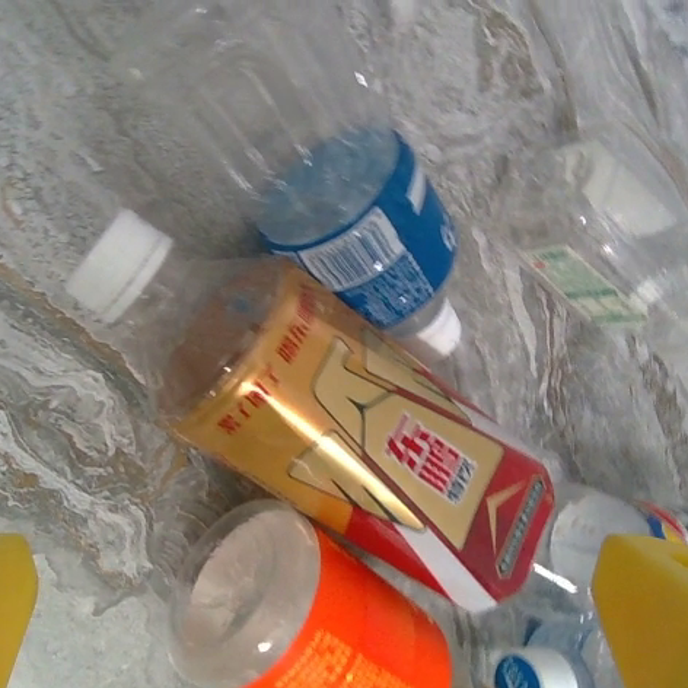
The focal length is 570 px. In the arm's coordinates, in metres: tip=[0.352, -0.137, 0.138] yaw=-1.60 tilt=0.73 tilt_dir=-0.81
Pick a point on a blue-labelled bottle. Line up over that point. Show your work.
Blue-labelled bottle: pixel (356, 241)
Going straight down, the gripper lands at: (123, 469)
Gap right in the picture ≈ 0.054 m
Gap up in the picture ≈ 0.073 m
Picture right, in the arm's axes = (cos(yaw), sin(yaw)) = (cos(-1.60), sin(-1.60)) = (-0.029, -1.000)
Picture up, in the arm's axes = (-sin(yaw), cos(yaw)) = (1.000, -0.029)
Move = gap right × picture right + gap up × picture up = 0.054 × (-0.029, -1.000) + 0.073 × (1.000, -0.029) = (0.071, -0.056) m
New position = tip + move = (0.352, -0.137) + (0.071, -0.056) = (0.423, -0.193) m
Length of the move = √(0.071² + (-0.056)²) = 0.090 m
Already lined up (within 0.02 m)? 0.090 ≥ 0.02, so no
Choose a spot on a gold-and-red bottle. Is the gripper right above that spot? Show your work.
Gold-and-red bottle: pixel (370, 452)
Going straight down, the gripper lands at: (123, 469)
Gap right in the picture ≈ 0.056 m
Gap up in the picture ≈ 0.009 m
Picture right, in the arm's axes = (cos(yaw), sin(yaw)) = (cos(-1.60), sin(-1.60)) = (-0.029, -1.000)
Picture up, in the arm's axes = (-sin(yaw), cos(yaw)) = (1.000, -0.029)
Move = gap right × picture right + gap up × picture up = 0.056 × (-0.029, -1.000) + 0.009 × (1.000, -0.029) = (0.007, -0.056) m
New position = tip + move = (0.352, -0.137) + (0.007, -0.056) = (0.359, -0.193) m
Length of the move = √(0.007² + (-0.056)²) = 0.056 m
Lined up (within 0.02 m)? 0.056 ≥ 0.02, so no
